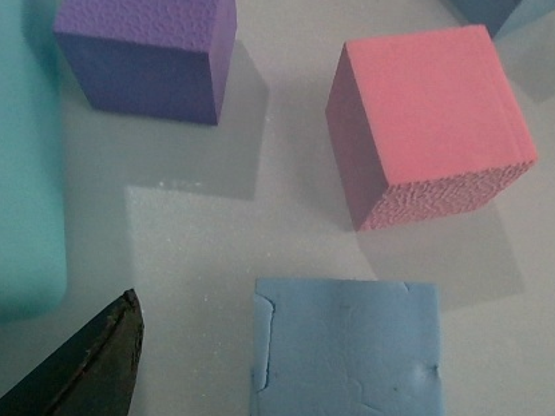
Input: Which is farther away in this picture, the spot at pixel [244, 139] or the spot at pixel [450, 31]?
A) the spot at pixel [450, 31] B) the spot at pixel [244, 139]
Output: B
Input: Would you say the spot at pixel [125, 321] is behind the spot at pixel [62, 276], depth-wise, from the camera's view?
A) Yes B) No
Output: B
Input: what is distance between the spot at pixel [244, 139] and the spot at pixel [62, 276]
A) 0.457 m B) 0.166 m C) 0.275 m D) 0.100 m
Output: D
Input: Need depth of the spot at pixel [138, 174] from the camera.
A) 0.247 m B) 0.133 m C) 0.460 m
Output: A
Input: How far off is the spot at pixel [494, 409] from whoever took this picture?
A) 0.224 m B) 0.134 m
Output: A
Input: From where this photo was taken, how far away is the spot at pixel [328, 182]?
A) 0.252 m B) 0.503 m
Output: A
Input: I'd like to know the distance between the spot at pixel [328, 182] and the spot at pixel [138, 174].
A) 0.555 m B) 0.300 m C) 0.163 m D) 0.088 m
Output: D
